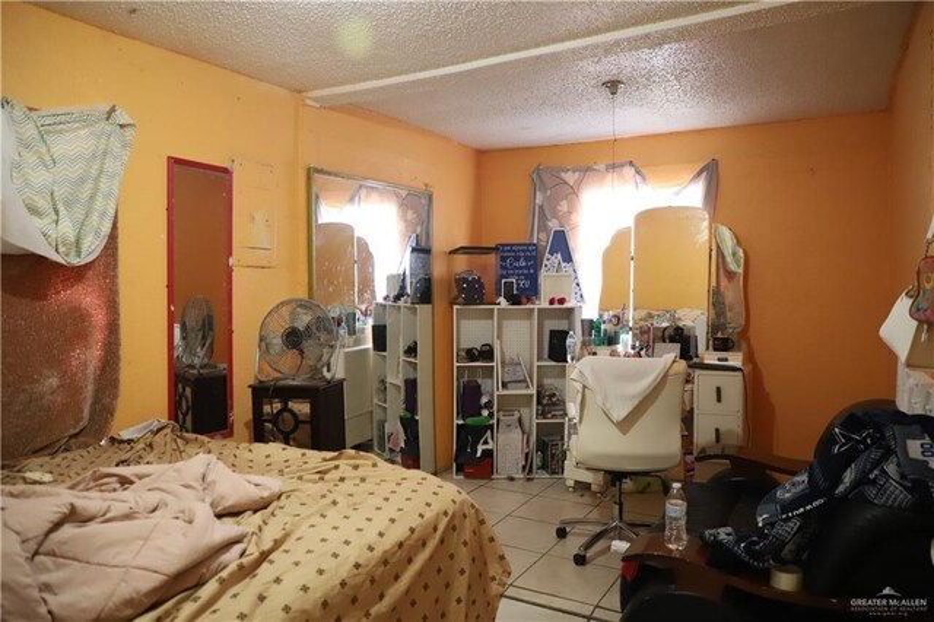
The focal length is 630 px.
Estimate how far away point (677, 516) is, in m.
2.182
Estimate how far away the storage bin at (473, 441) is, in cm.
443.8
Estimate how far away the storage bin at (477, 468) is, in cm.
441.8
